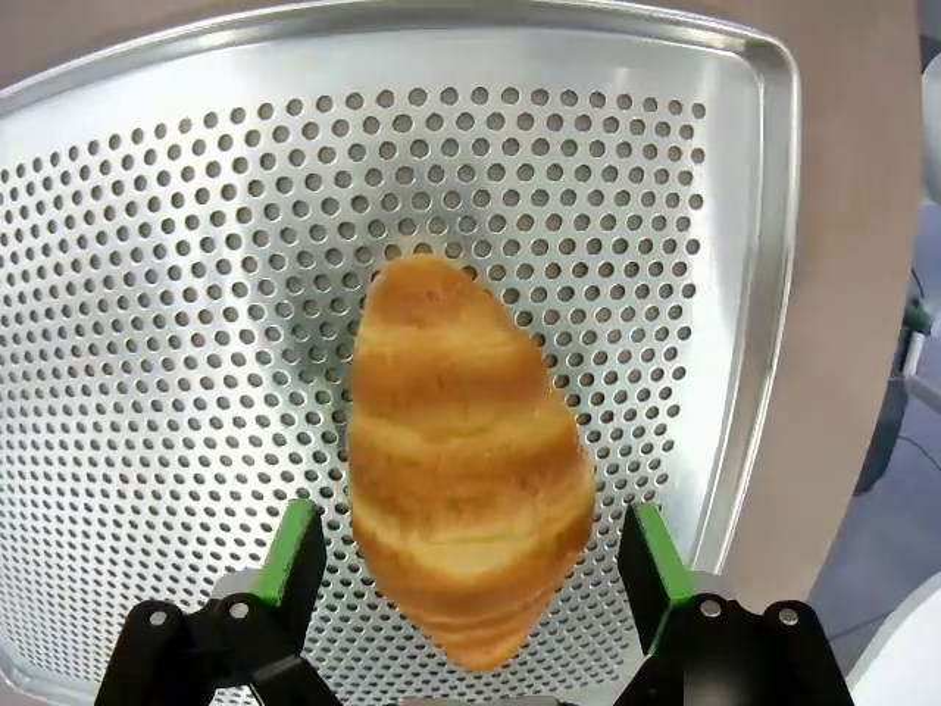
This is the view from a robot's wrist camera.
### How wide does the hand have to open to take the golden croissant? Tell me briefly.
Something like 2.5 inches.

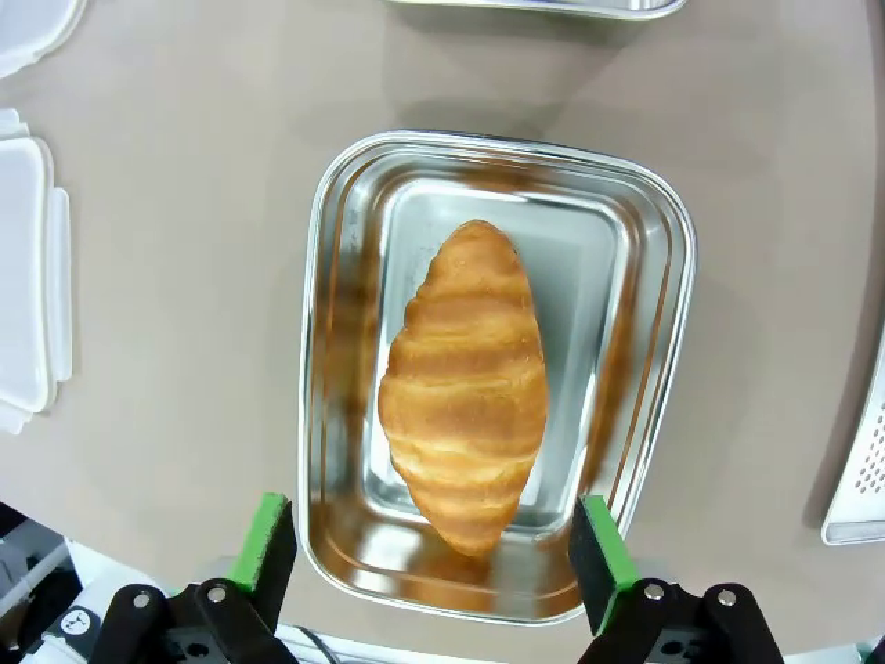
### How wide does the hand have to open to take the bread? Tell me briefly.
Something like 2.5 inches.

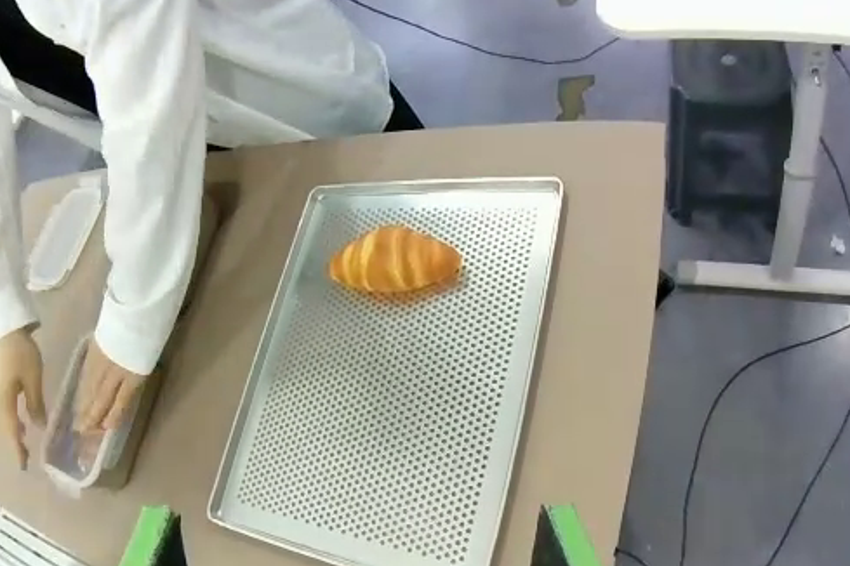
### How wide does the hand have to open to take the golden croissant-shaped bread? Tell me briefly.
Something like 2.8 inches.

